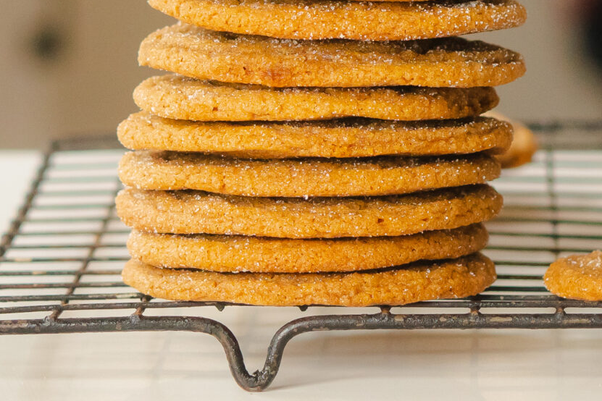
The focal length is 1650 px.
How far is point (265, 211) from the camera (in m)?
0.355
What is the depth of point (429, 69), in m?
0.354
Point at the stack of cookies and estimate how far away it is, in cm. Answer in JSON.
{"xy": [318, 124], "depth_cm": 35.7}
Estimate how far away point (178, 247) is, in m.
0.360
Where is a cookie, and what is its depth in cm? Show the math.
Position in the image: (314, 135)
Opposite edges: (117, 135), (508, 138)
Size in the image = √((508 − 117)² + (138 − 135)²) = 391 px
Actual size ≈ 8.4 cm
Depth = focal length × actual size ÷ size in the image = 1650 × 8.4 ÷ 391 = 35.4 cm
